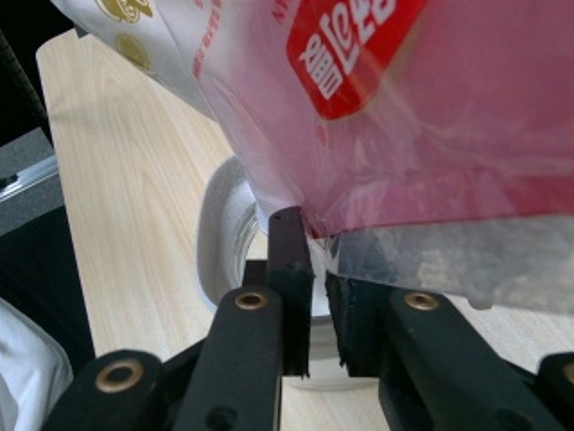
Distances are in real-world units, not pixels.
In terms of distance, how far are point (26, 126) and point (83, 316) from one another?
3.750ft

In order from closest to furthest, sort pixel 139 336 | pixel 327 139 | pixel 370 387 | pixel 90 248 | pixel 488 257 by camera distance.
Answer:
1. pixel 488 257
2. pixel 327 139
3. pixel 370 387
4. pixel 139 336
5. pixel 90 248

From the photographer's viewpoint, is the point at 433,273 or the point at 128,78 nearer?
the point at 433,273

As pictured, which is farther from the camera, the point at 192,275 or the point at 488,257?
the point at 192,275

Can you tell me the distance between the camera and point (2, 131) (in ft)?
3.965

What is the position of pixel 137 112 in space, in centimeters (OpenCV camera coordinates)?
(-13.9, -9.6, 35.8)

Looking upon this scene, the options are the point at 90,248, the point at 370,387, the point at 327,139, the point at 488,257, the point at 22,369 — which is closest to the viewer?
the point at 488,257

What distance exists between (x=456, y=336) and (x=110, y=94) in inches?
15.91

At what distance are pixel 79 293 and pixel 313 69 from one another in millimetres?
389

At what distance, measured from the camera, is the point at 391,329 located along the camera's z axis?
2.92 inches

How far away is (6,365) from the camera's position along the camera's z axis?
313 millimetres

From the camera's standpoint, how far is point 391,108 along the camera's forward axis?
6.2 centimetres

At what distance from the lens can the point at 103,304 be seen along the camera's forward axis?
251 millimetres

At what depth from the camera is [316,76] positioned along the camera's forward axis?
0.074 meters

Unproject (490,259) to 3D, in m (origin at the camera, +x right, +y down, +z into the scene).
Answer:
(0.028, 0.006, 0.054)

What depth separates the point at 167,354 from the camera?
0.223m

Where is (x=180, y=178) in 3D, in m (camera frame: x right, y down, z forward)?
(-0.082, -0.028, 0.299)

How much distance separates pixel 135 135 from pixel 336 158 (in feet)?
0.988

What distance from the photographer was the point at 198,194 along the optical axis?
0.285 meters

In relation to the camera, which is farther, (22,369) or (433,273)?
(22,369)

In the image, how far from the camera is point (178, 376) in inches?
2.60

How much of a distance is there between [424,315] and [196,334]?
0.180m

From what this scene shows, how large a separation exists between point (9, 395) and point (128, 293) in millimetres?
156
